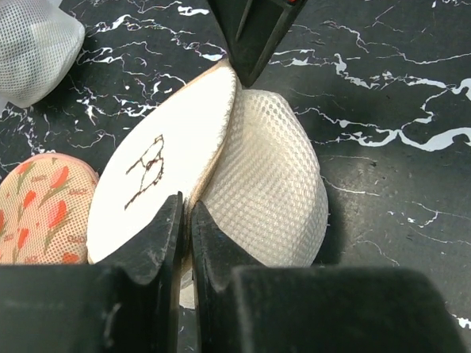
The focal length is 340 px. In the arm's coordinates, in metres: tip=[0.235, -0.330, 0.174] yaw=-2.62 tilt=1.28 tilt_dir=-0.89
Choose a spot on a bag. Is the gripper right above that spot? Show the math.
Bag: pixel (11, 39)
Spot straight below the gripper: (282, 252)
Error right in the picture ~ -0.279 m
Error up in the picture ~ 0.255 m
Picture right, in the arm's axes = (cos(yaw), sin(yaw)) = (cos(-2.62), sin(-2.62)) = (-0.867, -0.498)
Picture up, in the arm's axes = (-sin(yaw), cos(yaw)) = (0.498, -0.867)
Move = error right * picture right + error up * picture up = -0.279 * (-0.867, -0.498) + 0.255 * (0.498, -0.867) = (0.369, -0.082) m
New position = tip + move = (0.235, -0.330) + (0.369, -0.082) = (0.604, -0.412) m
Distance to move = sqrt(0.369**2 + (-0.082)**2) = 0.378 m
Lined up (within 0.02 m)? 0.378 >= 0.02, so no
